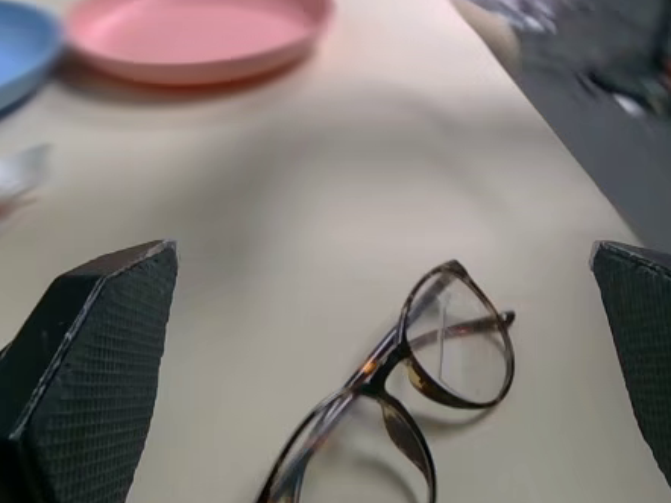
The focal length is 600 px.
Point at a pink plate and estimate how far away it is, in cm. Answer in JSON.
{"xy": [283, 15], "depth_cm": 47.5}
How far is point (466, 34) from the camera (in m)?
0.446
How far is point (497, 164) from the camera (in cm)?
31.1
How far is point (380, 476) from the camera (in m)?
0.175
